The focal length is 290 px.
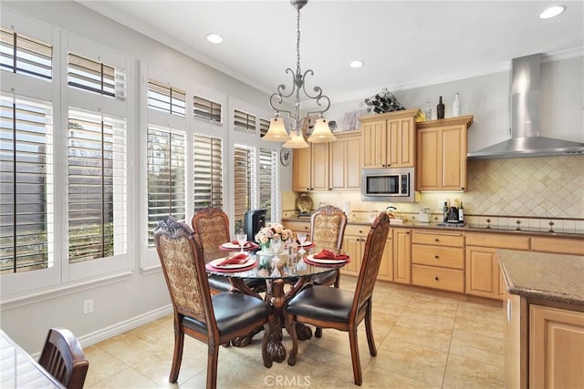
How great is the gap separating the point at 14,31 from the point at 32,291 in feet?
6.04

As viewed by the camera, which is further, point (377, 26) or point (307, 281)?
point (377, 26)

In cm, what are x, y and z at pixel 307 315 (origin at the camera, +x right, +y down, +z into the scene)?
(11, 88, 206)

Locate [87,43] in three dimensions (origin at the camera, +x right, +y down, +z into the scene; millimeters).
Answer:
(-1708, -1263, 2379)

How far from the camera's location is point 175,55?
3.12m

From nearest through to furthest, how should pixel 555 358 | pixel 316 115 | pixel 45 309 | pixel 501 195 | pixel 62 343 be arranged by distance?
pixel 62 343 → pixel 555 358 → pixel 45 309 → pixel 501 195 → pixel 316 115

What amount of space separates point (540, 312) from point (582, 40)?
11.6ft

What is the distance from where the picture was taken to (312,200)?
525 cm

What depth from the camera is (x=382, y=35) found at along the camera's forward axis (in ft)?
9.55

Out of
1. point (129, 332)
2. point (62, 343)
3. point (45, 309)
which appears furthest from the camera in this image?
point (129, 332)

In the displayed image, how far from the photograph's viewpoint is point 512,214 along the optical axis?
364 cm

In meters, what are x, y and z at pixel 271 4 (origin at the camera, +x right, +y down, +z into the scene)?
(-0.17, -1.61, 2.41)

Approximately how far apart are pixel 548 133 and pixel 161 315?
4893 millimetres

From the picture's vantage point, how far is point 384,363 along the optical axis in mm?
2203

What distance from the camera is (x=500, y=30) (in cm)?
284

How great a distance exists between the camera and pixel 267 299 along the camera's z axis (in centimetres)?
239

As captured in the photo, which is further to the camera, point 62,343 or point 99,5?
point 99,5

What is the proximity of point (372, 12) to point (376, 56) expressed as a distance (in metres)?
0.91

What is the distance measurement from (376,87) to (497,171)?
2067 millimetres

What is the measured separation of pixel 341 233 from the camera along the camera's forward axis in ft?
9.95

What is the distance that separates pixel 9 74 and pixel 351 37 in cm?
287

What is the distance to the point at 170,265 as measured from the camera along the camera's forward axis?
71.5 inches

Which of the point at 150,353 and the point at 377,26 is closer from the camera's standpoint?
the point at 150,353
